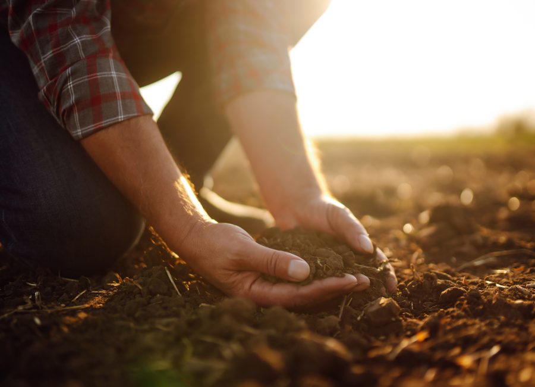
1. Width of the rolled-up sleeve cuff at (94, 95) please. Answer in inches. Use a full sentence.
For the rolled-up sleeve cuff at (94, 95), the width is 3.8 inches.
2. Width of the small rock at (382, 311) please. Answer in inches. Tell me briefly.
For the small rock at (382, 311), the width is 1.3 inches.
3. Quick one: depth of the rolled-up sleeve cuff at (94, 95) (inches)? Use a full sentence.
Seen from the camera, the rolled-up sleeve cuff at (94, 95) lies at a depth of 19.1 inches.
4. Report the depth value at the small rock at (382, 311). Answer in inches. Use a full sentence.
The small rock at (382, 311) appears at a camera distance of 16.8 inches.
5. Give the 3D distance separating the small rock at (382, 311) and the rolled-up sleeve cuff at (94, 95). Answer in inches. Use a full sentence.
distance from the small rock at (382, 311) to the rolled-up sleeve cuff at (94, 95) is roughly 13.8 inches
